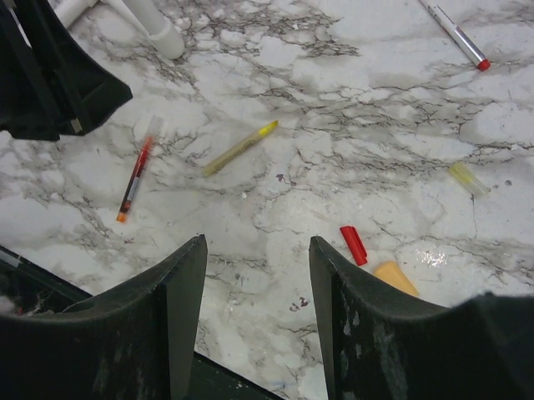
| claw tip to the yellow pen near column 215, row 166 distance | 24.6 centimeters. |
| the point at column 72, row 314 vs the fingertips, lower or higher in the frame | Lower. |
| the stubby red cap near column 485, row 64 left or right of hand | Right. |
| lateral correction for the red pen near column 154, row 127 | Left. |
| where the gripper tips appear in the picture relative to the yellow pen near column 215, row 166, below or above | Below. |
